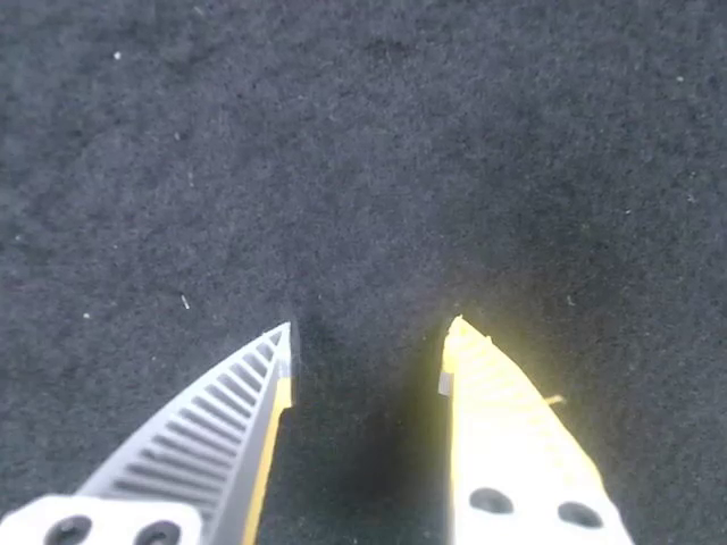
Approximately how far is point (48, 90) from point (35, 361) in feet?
0.19

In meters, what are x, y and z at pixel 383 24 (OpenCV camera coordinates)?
(0.007, -0.051, 0.110)

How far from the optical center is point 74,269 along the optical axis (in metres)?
0.11

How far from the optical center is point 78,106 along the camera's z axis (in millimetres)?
105

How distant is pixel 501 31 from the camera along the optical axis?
4.49 inches

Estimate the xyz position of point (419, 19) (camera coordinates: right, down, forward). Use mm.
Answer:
(15, -52, 111)

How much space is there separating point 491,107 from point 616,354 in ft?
0.24

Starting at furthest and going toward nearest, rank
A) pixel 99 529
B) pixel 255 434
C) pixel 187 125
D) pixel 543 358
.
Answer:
1. pixel 543 358
2. pixel 187 125
3. pixel 255 434
4. pixel 99 529

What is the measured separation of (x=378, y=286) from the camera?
12.2 centimetres

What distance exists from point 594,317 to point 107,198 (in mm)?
119

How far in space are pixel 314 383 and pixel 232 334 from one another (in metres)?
0.02

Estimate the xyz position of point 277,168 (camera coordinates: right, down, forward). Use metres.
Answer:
(-0.016, -0.021, 0.113)

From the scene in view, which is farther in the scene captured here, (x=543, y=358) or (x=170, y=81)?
(x=543, y=358)

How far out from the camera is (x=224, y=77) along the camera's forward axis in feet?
0.35

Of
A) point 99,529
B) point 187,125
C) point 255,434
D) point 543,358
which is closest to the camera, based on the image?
point 99,529

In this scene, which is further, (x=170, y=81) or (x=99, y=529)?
(x=170, y=81)

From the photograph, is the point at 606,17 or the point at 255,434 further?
the point at 606,17

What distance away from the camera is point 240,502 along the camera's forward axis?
0.08 meters

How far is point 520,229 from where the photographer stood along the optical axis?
0.12 metres

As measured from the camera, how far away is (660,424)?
142 mm

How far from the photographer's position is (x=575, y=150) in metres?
0.12

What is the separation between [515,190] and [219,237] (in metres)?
0.07

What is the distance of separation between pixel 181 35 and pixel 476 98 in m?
0.06
